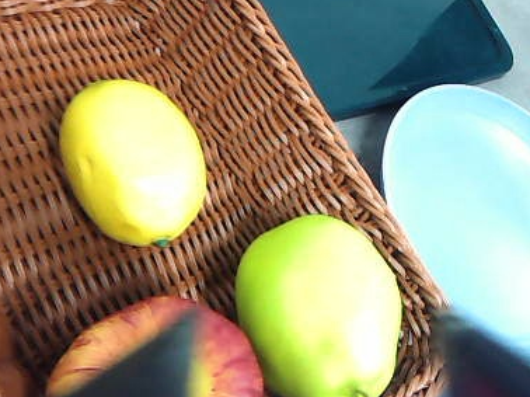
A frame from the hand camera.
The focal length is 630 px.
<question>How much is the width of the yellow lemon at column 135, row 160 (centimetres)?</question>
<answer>Close to 5.6 centimetres.</answer>
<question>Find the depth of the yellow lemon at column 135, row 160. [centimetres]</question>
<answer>I'd estimate 25.6 centimetres.</answer>
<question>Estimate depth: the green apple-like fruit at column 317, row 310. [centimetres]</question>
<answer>It's 24.8 centimetres away.</answer>
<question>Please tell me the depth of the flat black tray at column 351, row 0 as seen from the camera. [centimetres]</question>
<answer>Roughly 46.2 centimetres.</answer>
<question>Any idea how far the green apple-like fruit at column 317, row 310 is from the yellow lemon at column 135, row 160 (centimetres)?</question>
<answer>Around 9.5 centimetres.</answer>
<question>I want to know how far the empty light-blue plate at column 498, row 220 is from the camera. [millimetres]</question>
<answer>I'd say 440 millimetres.</answer>
